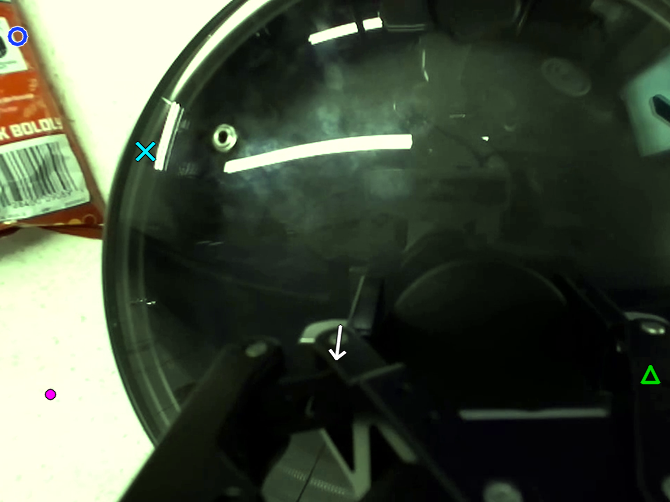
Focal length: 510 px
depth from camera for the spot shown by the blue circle 24.3 cm
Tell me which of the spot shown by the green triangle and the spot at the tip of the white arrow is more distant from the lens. the spot at the tip of the white arrow
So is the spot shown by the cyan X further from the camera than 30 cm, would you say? no
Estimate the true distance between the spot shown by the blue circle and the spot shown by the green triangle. 28.0 cm
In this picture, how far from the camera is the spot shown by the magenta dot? 29.8 cm
